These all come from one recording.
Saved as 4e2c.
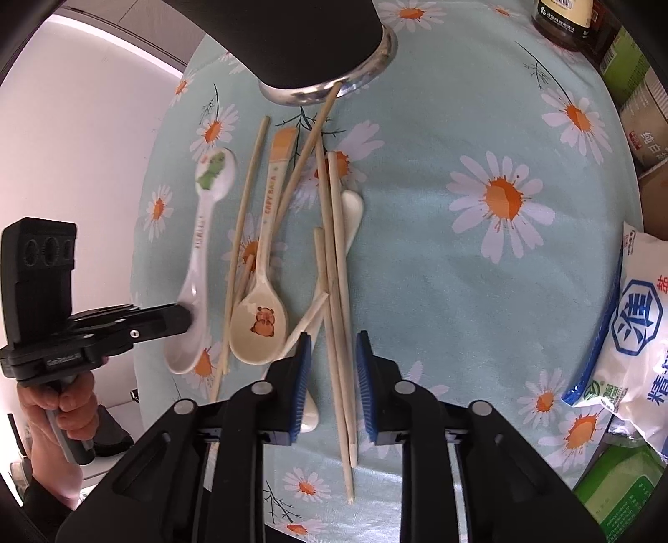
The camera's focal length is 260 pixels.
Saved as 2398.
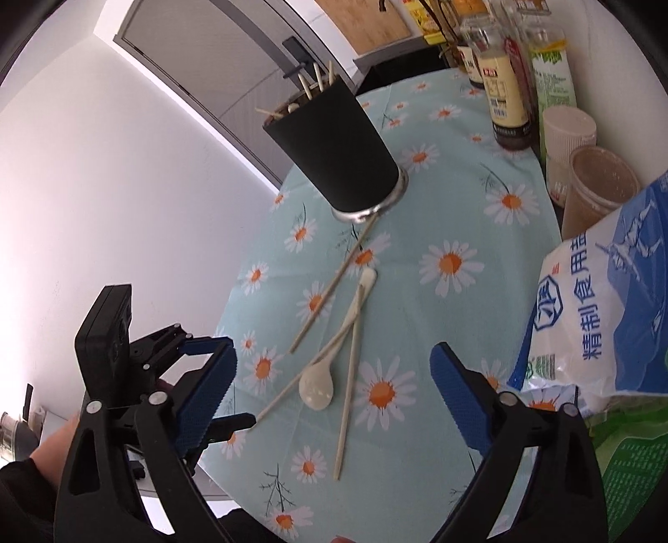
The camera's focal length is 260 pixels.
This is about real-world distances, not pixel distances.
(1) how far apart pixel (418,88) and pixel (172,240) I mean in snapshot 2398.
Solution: It comes to 139.3cm.
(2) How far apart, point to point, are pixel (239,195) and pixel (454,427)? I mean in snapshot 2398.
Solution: Roughly 176.6cm.
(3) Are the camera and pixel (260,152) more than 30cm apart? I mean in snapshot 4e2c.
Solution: Nope.
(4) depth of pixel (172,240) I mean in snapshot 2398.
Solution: I'd estimate 125.5cm.
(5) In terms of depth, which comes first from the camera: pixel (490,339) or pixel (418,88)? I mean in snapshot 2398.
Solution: Pixel (490,339), by the look of it.
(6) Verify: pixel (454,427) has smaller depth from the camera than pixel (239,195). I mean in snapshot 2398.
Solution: Yep.
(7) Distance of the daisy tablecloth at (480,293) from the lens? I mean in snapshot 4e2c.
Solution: I'd say 11.5cm.
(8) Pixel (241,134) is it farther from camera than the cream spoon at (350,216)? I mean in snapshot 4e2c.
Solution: Yep.
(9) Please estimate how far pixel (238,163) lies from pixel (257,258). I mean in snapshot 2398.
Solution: They're about 148.5cm apart.
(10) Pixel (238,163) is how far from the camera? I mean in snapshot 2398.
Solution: About 158.5cm from the camera.
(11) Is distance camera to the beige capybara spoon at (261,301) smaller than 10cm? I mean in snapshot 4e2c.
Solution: Nope.
